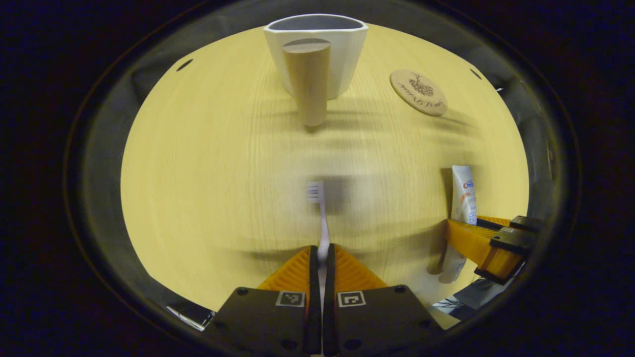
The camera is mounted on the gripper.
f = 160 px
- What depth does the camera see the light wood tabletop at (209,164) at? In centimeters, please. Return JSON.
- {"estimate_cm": 14.6}
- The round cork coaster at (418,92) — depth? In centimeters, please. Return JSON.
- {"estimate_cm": 14.6}
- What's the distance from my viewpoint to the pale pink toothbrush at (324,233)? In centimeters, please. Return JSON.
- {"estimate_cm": 14.0}
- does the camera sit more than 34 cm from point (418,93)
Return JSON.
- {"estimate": false}
